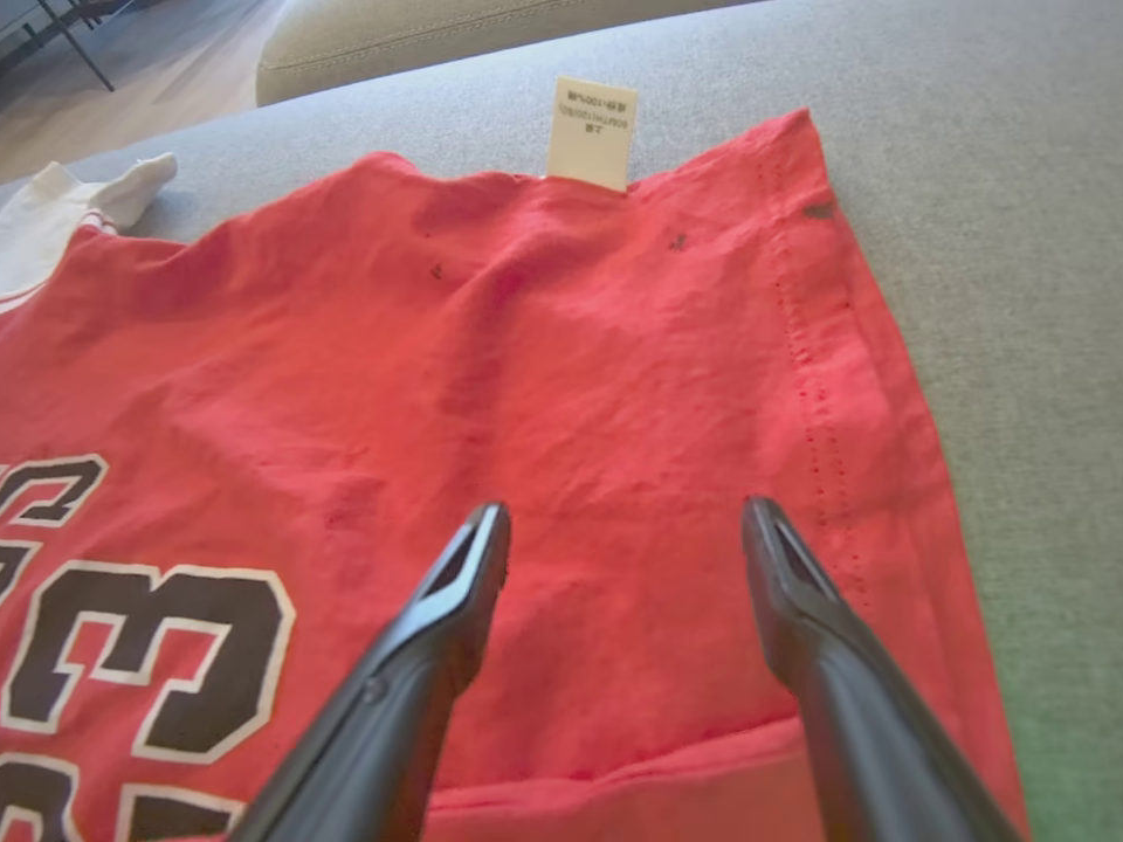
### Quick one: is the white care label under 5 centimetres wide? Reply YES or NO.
YES

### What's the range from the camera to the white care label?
16.9 centimetres

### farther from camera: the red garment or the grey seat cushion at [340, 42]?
the grey seat cushion

